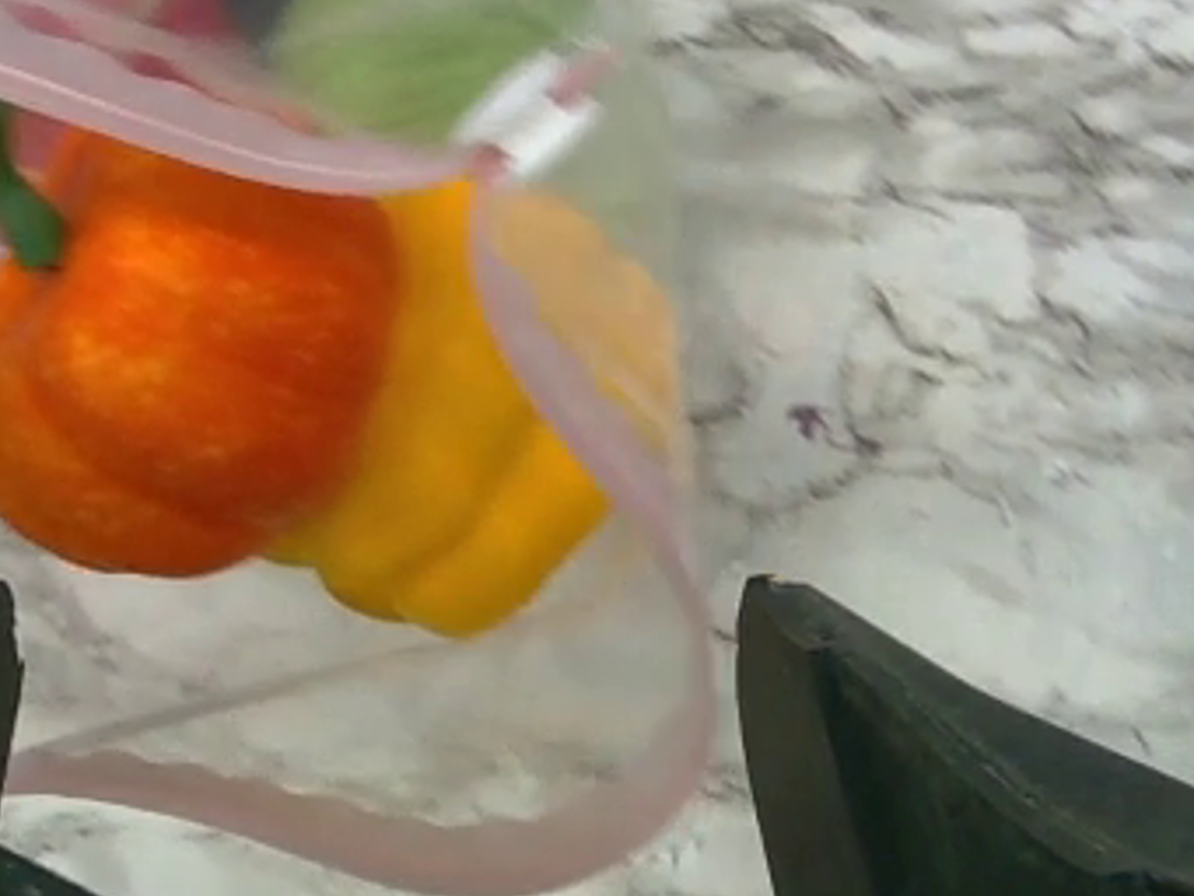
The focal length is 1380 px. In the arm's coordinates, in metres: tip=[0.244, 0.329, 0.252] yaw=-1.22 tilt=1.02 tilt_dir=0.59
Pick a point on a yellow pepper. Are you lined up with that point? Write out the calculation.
Yellow pepper: at (463, 505)
Spot straight below the gripper: (745, 600)
Error right in the image ≈ -0.023 m
Error up in the image ≈ 0.018 m
Image right, in the arm's axes = (cos(yaw), sin(yaw)) = (cos(-1.22), sin(-1.22)) = (0.344, -0.939)
Image up, in the arm's axes = (-sin(yaw), cos(yaw)) = (0.939, 0.344)
Move = error right · image right + error up · image up = -0.023 · (0.344, -0.939) + 0.018 · (0.939, 0.344) = (0.009, 0.028) m
Goal = tip + move = (0.244, 0.329) + (0.009, 0.028) = (0.253, 0.357) m
Distance to move = √(0.009² + 0.028²) = 0.029 m
Lined up (within 0.02 m)? 0.029 ≥ 0.02, so no
